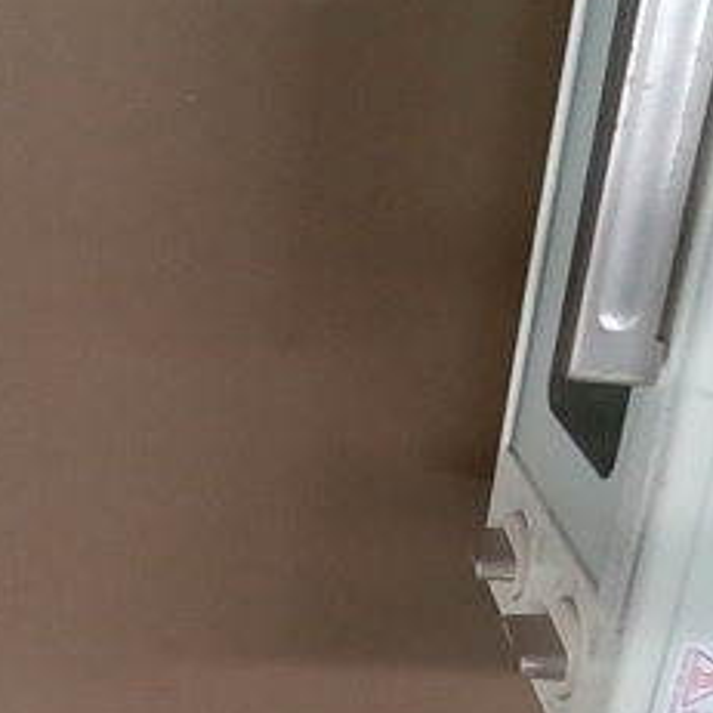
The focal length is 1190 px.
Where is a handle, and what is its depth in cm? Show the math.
Pixel: (671, 140)
Edge pixels: (616, 122), (697, 140)
Span in the image = √((697 − 616)² + (140 − 122)²) = 83 px
True span ≈ 2.3 cm
Depth = focal length × true span ÷ span in the image = 1190 × 2.3 ÷ 83 = 33.0 cm
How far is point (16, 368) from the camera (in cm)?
54.7
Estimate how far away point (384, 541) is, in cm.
58.5
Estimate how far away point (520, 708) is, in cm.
62.6
